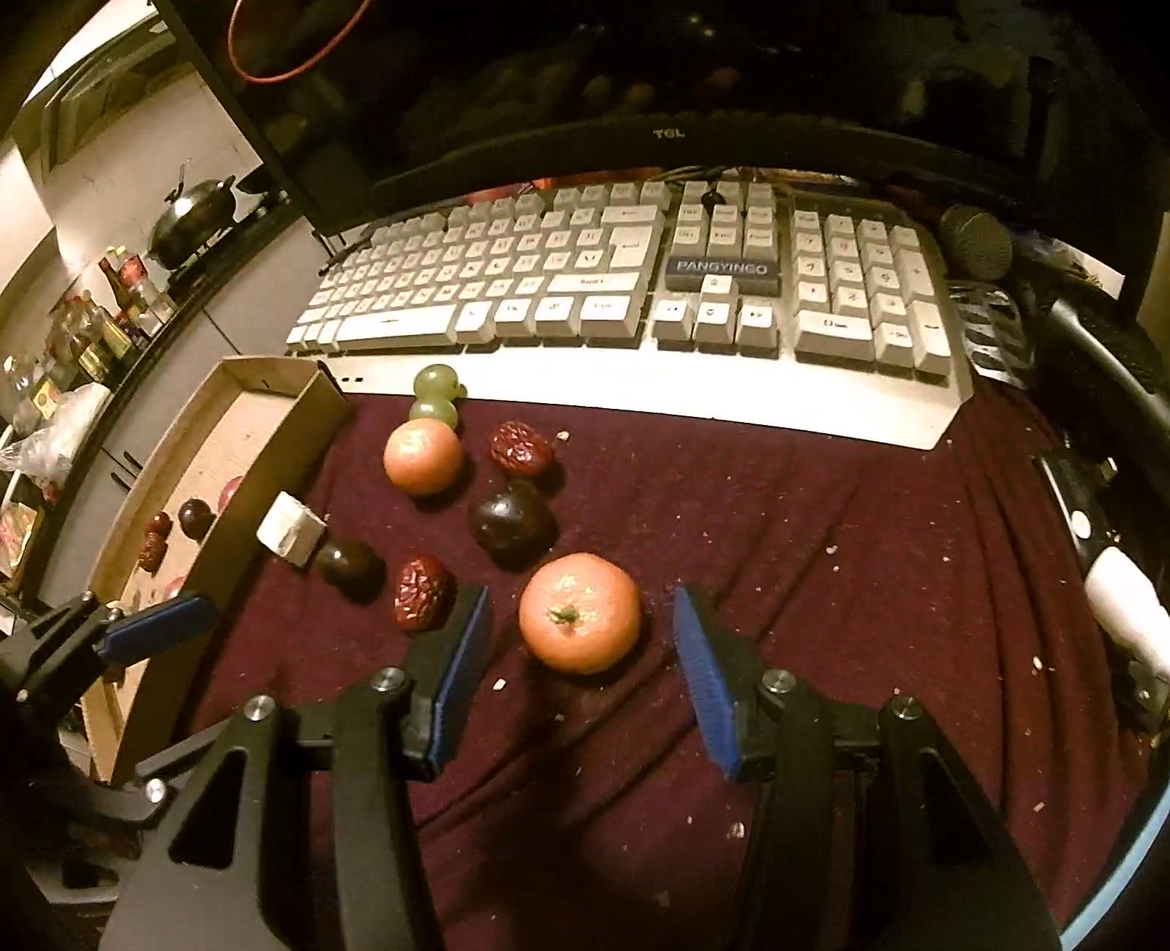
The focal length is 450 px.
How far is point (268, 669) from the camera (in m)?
0.161
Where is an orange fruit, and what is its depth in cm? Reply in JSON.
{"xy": [578, 606], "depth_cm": 11.8}
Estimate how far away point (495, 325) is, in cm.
21.7
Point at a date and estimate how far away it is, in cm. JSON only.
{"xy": [521, 450], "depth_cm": 17.0}
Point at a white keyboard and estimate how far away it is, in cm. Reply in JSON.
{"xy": [806, 312], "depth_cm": 16.3}
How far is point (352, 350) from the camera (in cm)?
27.5
